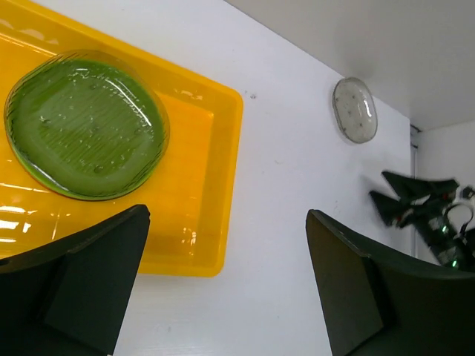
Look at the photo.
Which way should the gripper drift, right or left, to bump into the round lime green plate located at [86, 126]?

left

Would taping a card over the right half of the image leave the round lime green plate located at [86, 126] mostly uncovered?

yes

